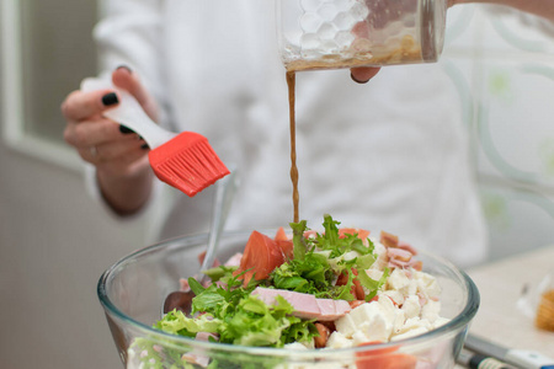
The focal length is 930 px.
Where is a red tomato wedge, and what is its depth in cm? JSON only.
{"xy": [259, 257], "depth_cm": 68.0}
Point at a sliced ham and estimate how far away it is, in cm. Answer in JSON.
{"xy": [305, 304], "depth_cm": 62.3}
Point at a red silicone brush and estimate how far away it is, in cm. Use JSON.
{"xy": [166, 145], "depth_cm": 75.3}
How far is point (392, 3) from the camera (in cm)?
65.8
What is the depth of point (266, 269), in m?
0.671
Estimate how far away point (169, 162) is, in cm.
73.8
